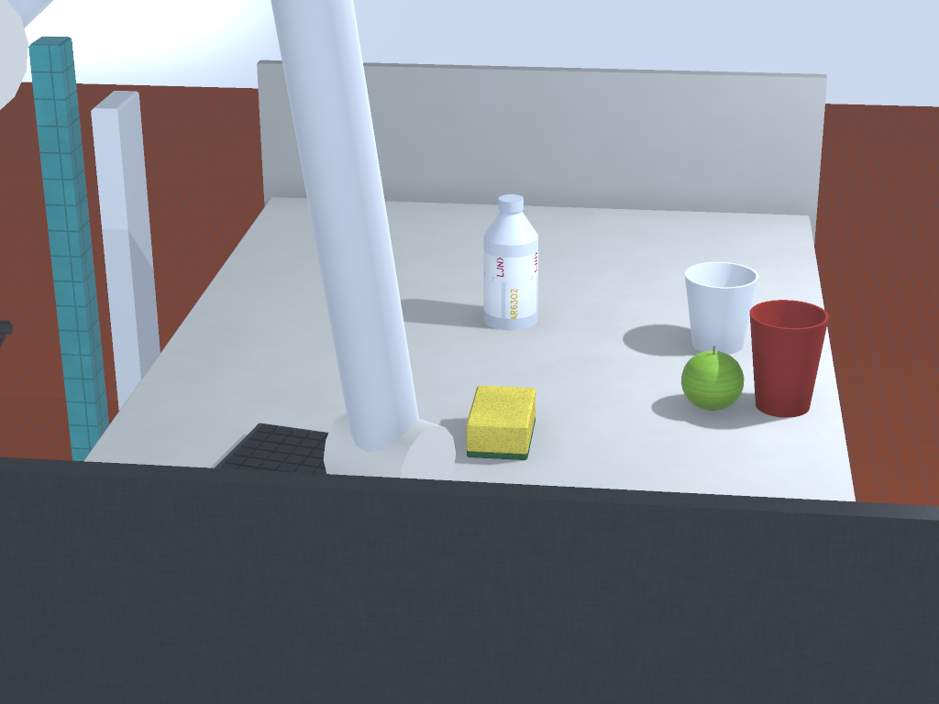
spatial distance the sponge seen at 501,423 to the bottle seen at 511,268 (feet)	1
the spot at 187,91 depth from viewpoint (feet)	22
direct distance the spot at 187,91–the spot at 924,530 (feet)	19
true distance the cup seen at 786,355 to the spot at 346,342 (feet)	2
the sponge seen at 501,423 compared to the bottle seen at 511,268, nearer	sponge
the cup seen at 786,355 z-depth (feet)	6
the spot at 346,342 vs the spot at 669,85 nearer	spot at 346,342
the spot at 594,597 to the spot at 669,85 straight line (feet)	5
